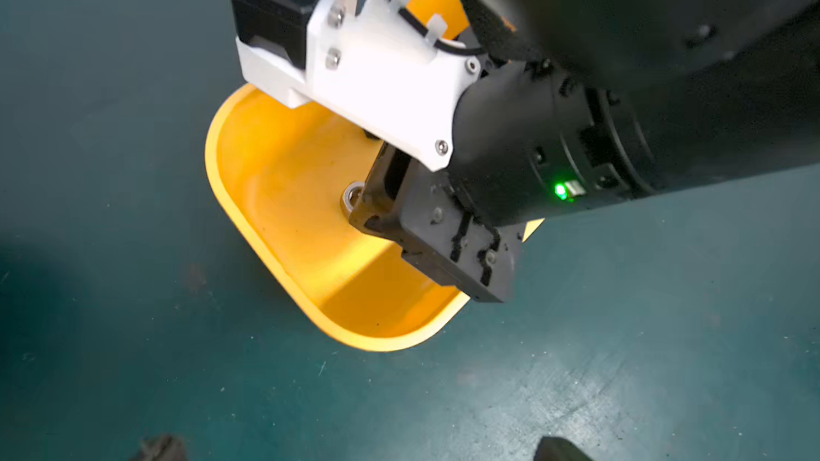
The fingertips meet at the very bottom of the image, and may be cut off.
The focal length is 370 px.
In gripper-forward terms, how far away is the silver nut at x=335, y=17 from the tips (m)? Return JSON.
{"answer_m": 0.073}
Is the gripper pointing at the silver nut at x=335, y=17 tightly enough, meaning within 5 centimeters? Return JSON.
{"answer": false}
